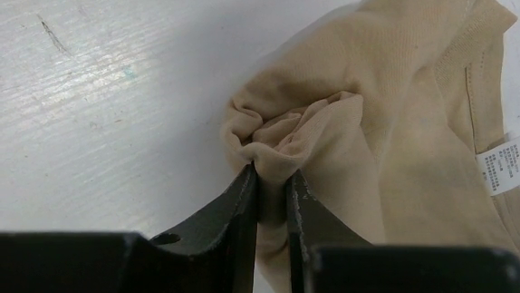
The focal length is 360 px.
is the white label on the gripper's right side -> yes
The tan cloth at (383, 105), relative to the gripper: left side or right side? Use a full sentence. -> The lateral correction needed for the tan cloth is to the right.
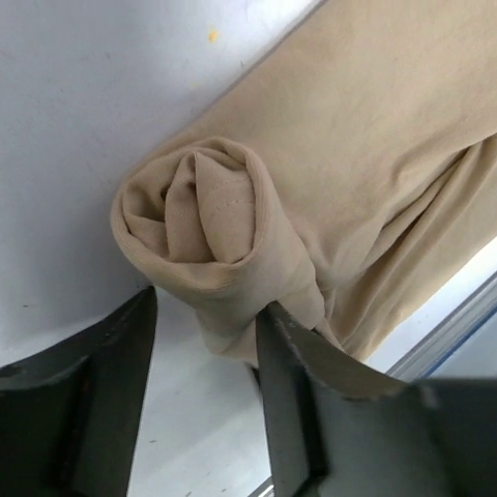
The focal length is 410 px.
is the large tan t-shirt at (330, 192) on the gripper's right side -> yes
